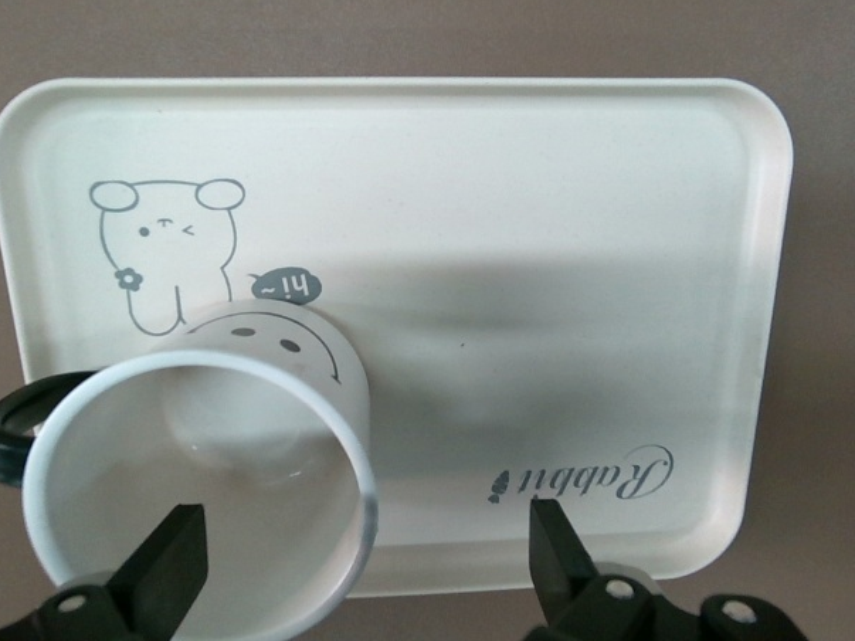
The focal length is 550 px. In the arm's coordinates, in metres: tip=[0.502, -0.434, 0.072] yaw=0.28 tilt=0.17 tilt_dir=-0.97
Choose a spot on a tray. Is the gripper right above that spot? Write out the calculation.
Tray: at (540, 257)
Spot straight below the gripper: (371, 514)
Offset right in the picture ≈ 0.072 m
Offset up in the picture ≈ 0.063 m
Picture right, in the arm's axes = (cos(yaw), sin(yaw)) = (cos(0.28), sin(0.28)) = (0.961, 0.276)
Picture up, in the arm's axes = (-sin(yaw), cos(yaw)) = (-0.276, 0.961)
Move = offset right × picture right + offset up × picture up = 0.072 × (0.961, 0.276) + 0.063 × (-0.276, 0.961) = (0.052, 0.080) m
Goal = tip + move = (0.502, -0.434) + (0.052, 0.080) = (0.554, -0.354) m
Length of the move = √(0.052² + 0.080²) = 0.095 m
Lined up (within 0.02 m)? 0.095 ≥ 0.02, so no
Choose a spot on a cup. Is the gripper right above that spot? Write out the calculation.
Cup: at (238, 420)
Spot straight below the gripper: (371, 514)
Offset right in the picture ≈ -0.057 m
Offset up in the picture ≈ -0.003 m
Picture right, in the arm's axes = (cos(yaw), sin(yaw)) = (cos(0.28), sin(0.28)) = (0.961, 0.276)
Picture up, in the arm's axes = (-sin(yaw), cos(yaw)) = (-0.276, 0.961)
Move = offset right × picture right + offset up × picture up = -0.057 × (0.961, 0.276) + (-0.003) × (-0.276, 0.961) = (-0.054, -0.019) m
Goal = tip + move = (0.502, -0.434) + (-0.054, -0.019) = (0.448, -0.453) m
Length of the move = √((-0.054)² + (-0.019)²) = 0.057 m
Lined up (within 0.02 m)? 0.057 ≥ 0.02, so no
